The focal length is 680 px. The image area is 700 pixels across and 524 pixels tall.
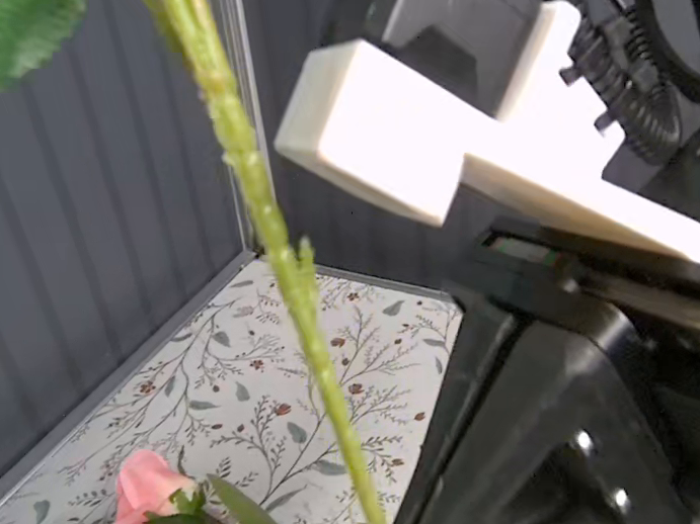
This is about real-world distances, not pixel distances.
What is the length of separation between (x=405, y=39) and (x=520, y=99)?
0.077ft

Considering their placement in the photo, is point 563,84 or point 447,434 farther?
point 447,434

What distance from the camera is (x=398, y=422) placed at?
2.060 ft

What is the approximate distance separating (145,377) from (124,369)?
0.039 m

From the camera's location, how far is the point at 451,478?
5.55 inches

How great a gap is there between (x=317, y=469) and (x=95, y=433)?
0.222 meters

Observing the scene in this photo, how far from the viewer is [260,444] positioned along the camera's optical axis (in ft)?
2.047

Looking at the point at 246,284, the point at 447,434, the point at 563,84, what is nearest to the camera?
the point at 563,84

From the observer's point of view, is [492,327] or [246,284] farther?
[246,284]

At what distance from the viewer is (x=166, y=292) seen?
2.684 ft

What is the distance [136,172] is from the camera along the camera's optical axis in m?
0.747

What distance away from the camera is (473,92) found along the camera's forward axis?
123mm

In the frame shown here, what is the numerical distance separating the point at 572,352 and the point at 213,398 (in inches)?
23.18

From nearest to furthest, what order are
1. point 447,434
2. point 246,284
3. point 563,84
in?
1. point 563,84
2. point 447,434
3. point 246,284

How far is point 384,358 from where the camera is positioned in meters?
0.706

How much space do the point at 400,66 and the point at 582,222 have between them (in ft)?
0.162

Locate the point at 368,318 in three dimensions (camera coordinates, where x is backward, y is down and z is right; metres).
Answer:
(-0.765, 0.062, 0.024)

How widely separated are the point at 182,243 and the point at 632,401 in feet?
2.419

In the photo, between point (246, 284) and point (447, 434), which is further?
point (246, 284)

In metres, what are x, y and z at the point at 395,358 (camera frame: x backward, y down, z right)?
(-0.704, 0.097, 0.051)

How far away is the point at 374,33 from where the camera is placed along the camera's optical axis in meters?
0.116

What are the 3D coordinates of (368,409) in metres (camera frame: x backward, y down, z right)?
(-0.646, 0.135, 0.020)

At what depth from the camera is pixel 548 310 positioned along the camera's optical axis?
14.3cm
